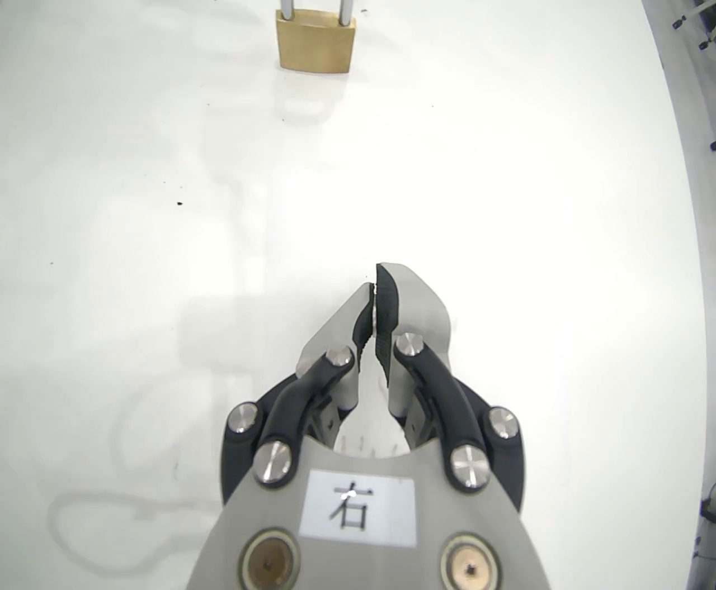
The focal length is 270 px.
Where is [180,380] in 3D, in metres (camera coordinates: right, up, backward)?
(-0.099, -0.054, -0.133)

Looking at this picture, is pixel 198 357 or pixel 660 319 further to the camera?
pixel 660 319

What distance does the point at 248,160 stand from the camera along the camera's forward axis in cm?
15.4

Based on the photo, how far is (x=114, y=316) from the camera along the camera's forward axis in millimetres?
131

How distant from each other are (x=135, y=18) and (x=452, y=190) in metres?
0.24

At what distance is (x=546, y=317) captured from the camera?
182 mm

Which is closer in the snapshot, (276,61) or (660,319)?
(276,61)

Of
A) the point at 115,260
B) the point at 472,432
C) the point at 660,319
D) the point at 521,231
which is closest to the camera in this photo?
the point at 472,432

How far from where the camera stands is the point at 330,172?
163mm

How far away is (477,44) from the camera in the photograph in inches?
7.90

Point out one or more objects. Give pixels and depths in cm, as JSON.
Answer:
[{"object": "brass padlock", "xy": [315, 47], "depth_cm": 15.3}, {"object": "white table", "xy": [530, 166], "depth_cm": 19.5}]

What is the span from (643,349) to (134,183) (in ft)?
1.21

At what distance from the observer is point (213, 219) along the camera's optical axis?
0.479ft

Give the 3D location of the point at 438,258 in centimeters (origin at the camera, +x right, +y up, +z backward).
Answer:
(4.5, 1.3, -17.0)

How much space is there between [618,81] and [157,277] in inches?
15.89

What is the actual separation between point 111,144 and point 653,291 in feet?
1.31

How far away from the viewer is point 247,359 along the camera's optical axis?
0.14 m

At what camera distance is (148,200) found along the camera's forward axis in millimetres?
141
